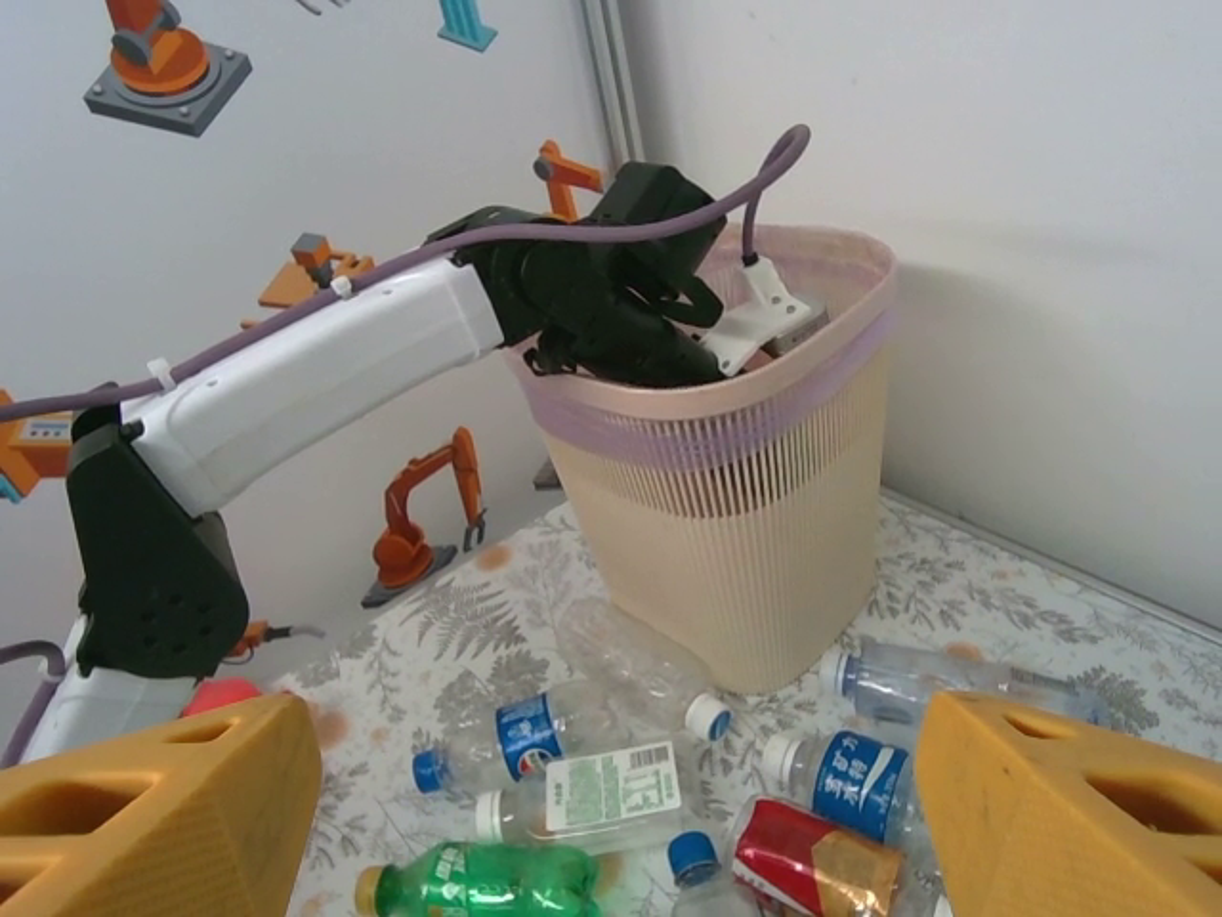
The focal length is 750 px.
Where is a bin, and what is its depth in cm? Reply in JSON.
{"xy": [736, 514], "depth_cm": 49.3}
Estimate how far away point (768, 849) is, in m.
0.445
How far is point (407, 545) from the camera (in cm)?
86.5
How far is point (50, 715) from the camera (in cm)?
35.8
